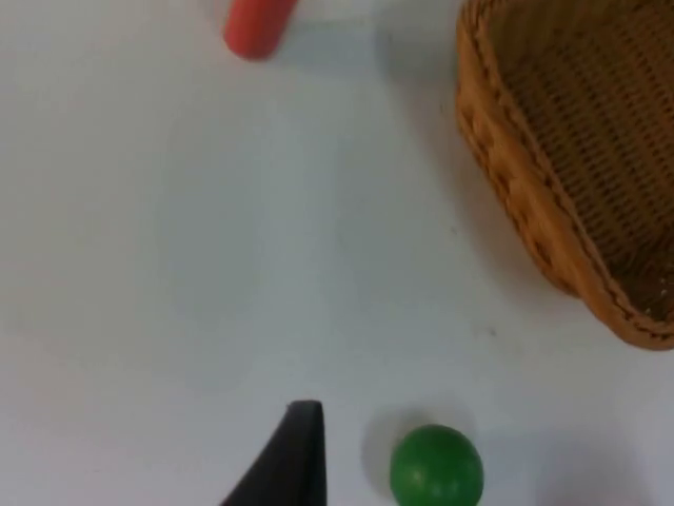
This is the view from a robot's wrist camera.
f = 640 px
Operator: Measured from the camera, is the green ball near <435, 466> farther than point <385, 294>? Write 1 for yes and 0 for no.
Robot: 0
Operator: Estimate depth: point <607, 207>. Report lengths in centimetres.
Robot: From the viewpoint of this photo, point <607, 207> is 38.0 centimetres away.
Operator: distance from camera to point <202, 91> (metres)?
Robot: From the viewpoint of this photo, point <202, 91> is 0.324 metres away.
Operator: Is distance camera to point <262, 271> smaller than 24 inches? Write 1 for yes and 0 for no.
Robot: 1
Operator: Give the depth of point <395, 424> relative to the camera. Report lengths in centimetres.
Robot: The camera sees point <395, 424> at a depth of 31.7 centimetres.
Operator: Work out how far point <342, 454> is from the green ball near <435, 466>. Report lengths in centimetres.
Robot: distance from point <342, 454> to the green ball near <435, 466> is roughly 4.7 centimetres
